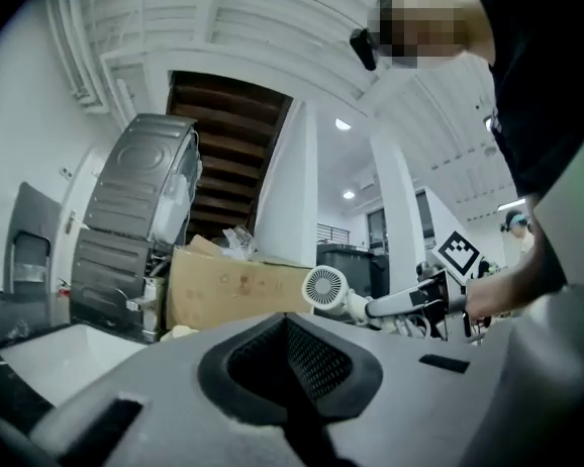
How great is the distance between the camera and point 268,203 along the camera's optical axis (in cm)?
190.3

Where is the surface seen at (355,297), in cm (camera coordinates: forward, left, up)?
(22.5, -10.2, -10.3)

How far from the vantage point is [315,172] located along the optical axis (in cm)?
105.3

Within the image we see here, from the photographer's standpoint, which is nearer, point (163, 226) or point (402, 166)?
point (163, 226)

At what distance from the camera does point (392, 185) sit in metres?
1.261

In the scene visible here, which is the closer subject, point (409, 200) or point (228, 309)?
point (228, 309)

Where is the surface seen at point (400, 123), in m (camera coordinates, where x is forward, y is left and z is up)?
(1.435, -1.350, 1.354)

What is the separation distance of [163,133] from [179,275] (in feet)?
3.066

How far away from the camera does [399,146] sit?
141.5cm

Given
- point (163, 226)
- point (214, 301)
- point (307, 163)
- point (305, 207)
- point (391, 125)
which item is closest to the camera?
point (214, 301)

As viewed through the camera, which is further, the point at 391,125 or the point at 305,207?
the point at 391,125

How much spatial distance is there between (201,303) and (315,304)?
0.397 meters

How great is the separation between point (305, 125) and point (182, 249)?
1.346 metres

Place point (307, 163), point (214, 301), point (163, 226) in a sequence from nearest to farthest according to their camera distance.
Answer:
point (214, 301) < point (163, 226) < point (307, 163)

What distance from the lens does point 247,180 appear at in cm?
197.2

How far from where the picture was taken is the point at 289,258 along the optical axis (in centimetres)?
99.2

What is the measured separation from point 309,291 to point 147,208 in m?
0.881

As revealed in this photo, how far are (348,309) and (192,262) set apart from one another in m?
0.456

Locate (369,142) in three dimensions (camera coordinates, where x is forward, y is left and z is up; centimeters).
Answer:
(167.7, -98.9, 116.4)

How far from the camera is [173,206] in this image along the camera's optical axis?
0.734m

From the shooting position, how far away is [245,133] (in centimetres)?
154.7

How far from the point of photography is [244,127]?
4.801 ft

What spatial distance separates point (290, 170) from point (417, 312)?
4.446ft
